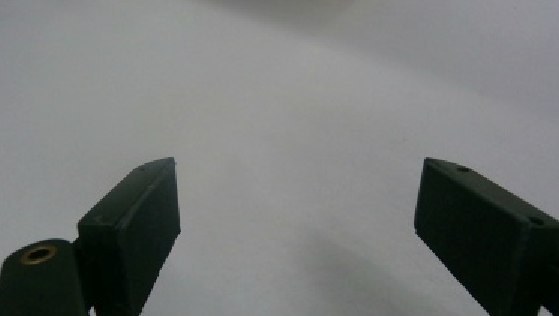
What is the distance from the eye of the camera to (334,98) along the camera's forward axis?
0.20 meters

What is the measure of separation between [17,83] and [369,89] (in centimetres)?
25.1

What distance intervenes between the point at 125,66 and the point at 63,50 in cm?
6.5

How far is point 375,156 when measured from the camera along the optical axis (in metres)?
0.17

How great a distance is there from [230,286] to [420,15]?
8.62 inches

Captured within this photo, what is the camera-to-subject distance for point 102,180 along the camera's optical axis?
176 mm

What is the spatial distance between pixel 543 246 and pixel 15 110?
0.28 metres

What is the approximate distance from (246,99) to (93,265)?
0.497ft

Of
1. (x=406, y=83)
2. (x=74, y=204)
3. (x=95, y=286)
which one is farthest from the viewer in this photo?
(x=406, y=83)

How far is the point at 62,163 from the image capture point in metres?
0.19

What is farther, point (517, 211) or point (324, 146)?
point (324, 146)

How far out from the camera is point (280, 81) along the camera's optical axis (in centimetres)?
20.9

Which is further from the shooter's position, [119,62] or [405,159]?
[119,62]

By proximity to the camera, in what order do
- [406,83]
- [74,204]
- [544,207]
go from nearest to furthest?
1. [544,207]
2. [74,204]
3. [406,83]

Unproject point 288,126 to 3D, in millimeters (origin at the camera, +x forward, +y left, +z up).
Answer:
(187, -5, 18)

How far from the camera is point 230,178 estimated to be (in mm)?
170

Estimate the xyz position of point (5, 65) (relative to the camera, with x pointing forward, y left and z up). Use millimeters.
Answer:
(247, 216, 73)

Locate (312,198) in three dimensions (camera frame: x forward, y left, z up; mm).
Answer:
(160, -16, -20)

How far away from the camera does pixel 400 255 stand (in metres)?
0.14

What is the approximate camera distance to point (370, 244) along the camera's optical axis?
145 mm

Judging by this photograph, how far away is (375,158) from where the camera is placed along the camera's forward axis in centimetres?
17.0

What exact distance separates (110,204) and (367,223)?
0.372ft
